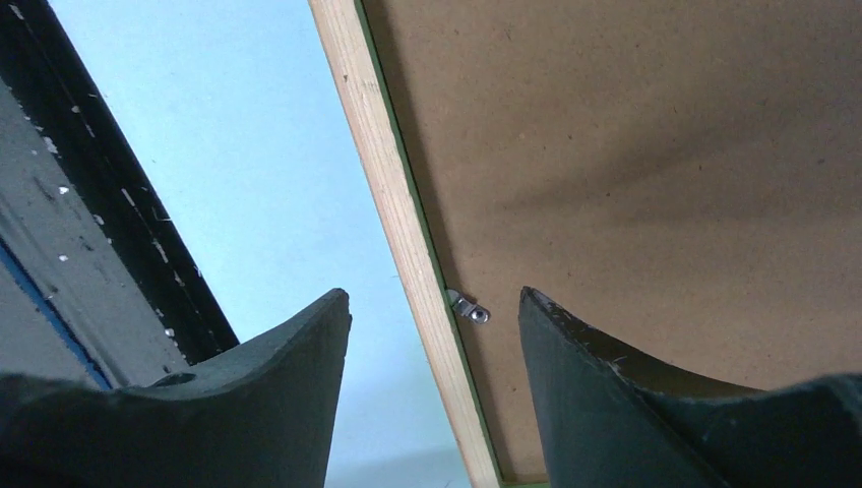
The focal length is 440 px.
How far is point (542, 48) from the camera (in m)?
0.150
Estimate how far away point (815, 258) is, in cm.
17.0
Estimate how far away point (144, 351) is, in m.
0.238
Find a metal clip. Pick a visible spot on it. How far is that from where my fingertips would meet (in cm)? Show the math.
Where the fingertips would meet: at (433, 296), depth ≈ 14.9 cm
Metal clip: at (471, 310), depth ≈ 19.4 cm
Forward = object depth - fingertip depth = 19.4 - 14.9 = 4.5 cm
Right of the fingertips ≈ 1.7 cm
Down from the fingertips ≈ 1.1 cm
Distance = √(forward² + right² + down²) = √(4.5² + 1.7² + 1.1²) = 4.9 cm
